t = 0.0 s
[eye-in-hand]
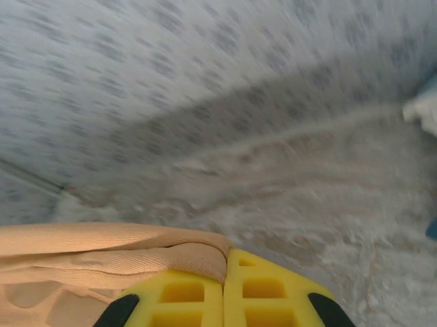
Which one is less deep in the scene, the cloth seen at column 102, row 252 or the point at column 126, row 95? the cloth seen at column 102, row 252
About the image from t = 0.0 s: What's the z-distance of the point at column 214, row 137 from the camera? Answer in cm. 59.9cm
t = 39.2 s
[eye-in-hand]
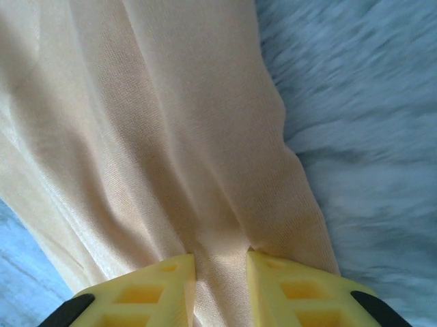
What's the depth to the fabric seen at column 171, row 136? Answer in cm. 8.5cm
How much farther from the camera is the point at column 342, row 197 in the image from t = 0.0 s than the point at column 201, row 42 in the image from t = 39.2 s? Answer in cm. 36.1cm
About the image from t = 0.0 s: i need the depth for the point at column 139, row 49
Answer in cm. 41.7cm
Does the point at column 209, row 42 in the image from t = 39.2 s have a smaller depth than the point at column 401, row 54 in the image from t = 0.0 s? yes
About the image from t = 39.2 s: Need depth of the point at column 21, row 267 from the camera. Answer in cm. 25.8cm
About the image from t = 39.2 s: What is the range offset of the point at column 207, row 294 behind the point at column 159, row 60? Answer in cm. 3.9cm
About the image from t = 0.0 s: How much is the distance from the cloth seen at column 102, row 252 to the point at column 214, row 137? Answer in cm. 51.0cm
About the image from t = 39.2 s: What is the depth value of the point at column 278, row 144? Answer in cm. 6.9cm
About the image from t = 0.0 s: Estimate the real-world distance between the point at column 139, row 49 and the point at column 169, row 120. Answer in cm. 16.8cm
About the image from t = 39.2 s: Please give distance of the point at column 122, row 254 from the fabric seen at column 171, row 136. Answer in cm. 7.7cm
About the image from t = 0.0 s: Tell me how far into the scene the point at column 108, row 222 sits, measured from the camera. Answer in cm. 65.7cm
